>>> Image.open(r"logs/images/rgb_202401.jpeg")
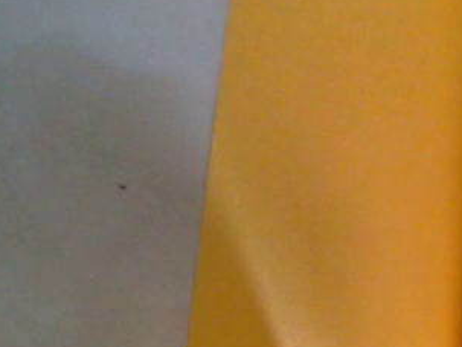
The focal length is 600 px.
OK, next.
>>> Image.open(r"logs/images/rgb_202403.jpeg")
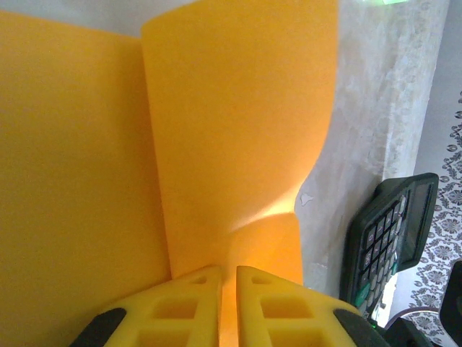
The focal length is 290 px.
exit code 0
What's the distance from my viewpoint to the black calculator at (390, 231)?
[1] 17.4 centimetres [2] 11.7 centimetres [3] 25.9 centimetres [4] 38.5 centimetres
[3]

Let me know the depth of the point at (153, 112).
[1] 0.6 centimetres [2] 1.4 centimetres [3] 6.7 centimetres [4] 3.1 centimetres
[3]

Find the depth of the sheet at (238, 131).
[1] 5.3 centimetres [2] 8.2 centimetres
[2]

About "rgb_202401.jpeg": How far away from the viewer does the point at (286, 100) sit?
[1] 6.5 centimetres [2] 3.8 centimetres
[1]

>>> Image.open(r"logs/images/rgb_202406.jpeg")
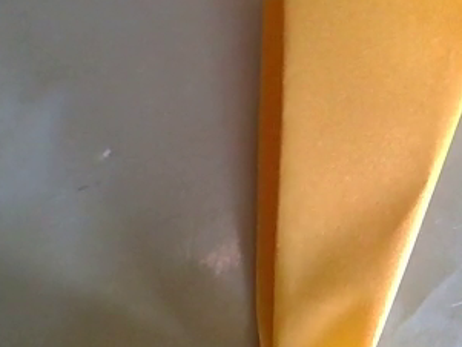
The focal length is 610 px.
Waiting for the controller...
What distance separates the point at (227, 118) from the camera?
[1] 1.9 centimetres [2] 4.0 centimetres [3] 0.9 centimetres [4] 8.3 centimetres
[4]

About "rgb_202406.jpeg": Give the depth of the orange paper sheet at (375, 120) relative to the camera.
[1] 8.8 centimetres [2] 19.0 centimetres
[1]

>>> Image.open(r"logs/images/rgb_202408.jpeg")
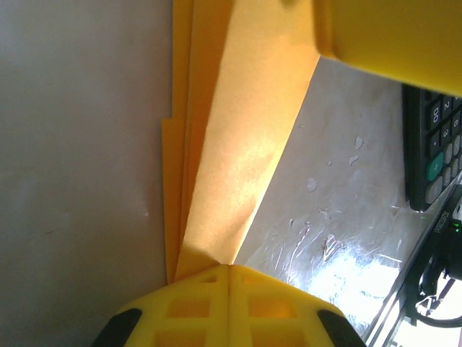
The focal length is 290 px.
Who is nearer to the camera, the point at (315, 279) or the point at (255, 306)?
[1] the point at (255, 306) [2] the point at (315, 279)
[1]

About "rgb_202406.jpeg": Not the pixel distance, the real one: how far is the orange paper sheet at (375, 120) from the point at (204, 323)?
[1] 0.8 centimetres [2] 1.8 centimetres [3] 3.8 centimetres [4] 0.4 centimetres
[3]

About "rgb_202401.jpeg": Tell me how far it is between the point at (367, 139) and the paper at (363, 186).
0.6 centimetres

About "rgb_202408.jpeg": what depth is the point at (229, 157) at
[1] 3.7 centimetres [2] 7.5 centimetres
[2]

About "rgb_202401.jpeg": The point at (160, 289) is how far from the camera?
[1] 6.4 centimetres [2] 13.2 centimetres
[1]

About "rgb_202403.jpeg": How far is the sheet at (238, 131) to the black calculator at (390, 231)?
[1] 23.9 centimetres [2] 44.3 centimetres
[1]

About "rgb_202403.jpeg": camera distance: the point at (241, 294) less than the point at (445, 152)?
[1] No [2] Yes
[2]

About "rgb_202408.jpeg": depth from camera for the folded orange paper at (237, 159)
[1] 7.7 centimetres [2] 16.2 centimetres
[1]

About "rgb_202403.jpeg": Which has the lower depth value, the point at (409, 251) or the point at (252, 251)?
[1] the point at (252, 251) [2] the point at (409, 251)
[1]

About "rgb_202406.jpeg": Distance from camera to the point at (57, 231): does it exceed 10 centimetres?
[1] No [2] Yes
[1]

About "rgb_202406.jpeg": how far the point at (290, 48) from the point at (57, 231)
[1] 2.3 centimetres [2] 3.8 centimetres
[2]

